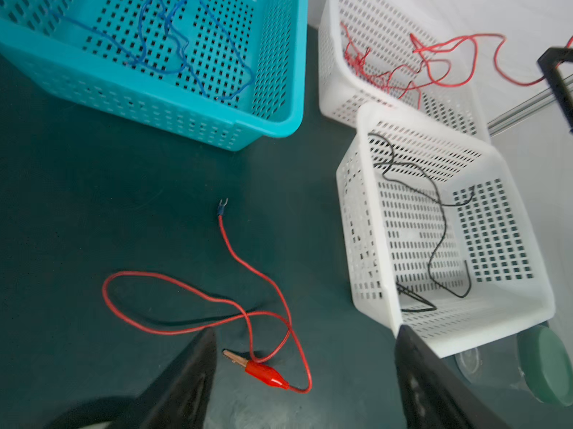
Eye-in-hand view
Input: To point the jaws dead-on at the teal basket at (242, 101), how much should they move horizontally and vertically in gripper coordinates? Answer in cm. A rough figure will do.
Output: left by 8, then up by 6
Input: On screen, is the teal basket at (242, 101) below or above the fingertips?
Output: above
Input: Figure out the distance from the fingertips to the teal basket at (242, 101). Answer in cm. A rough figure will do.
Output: 32
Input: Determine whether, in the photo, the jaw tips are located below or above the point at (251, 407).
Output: above
